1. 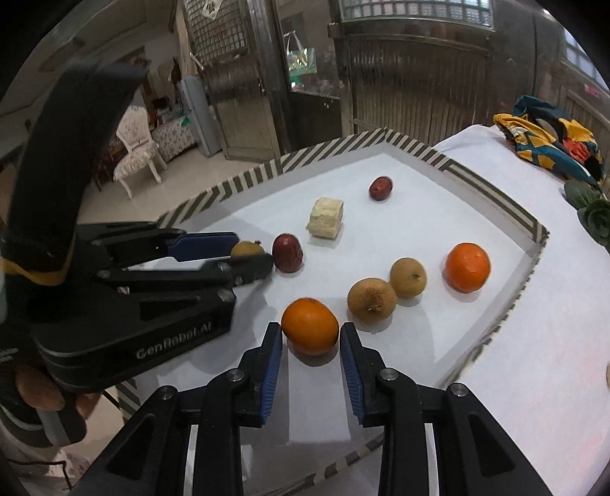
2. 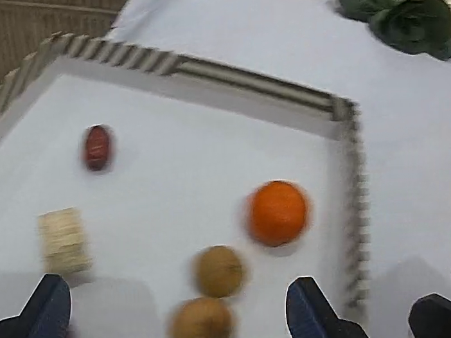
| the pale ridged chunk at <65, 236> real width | 0.8 inches |
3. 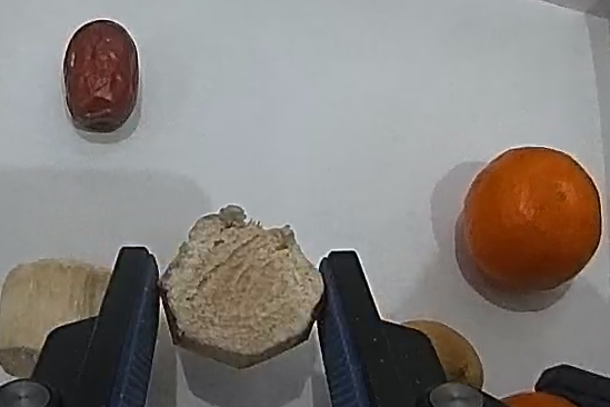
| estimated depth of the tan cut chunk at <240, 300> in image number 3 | 4.4 inches |
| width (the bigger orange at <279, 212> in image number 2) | 1.3 inches |
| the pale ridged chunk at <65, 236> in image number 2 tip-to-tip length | 1.2 inches |
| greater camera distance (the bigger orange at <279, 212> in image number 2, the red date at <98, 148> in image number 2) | the red date |
